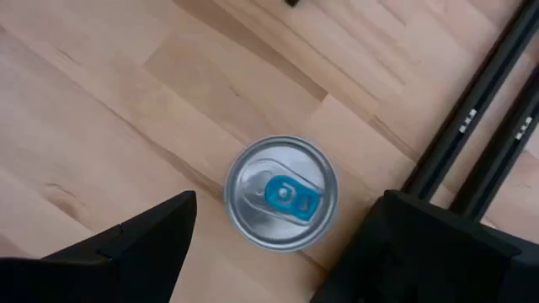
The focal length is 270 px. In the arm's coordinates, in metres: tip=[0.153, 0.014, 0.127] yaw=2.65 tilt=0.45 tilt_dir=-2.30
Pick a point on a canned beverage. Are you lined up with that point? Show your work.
Canned beverage: pixel (281, 189)
Going straight down, the gripper lands at: (261, 184)
Offset right in the picture ~ 0.018 m
Offset up in the picture ~ -0.005 m
Picture right, in the arm's axes = (cos(yaw), sin(yaw)) = (cos(2.65), sin(2.65)) = (-0.882, 0.472)
Picture up, in the arm's axes = (-sin(yaw), cos(yaw)) = (-0.472, -0.882)
Move = offset right * picture right + offset up * picture up = 0.018 * (-0.882, 0.472) + (-0.005) * (-0.472, -0.882) = (-0.014, 0.013) m
Goal = tip + move = (0.153, 0.014) + (-0.014, 0.013) = (0.139, 0.027) m
Length of the move = sqrt((-0.014)**2 + 0.013**2) = 0.019 m
Lined up (within 0.02 m)? 0.019 < 0.02, so yes
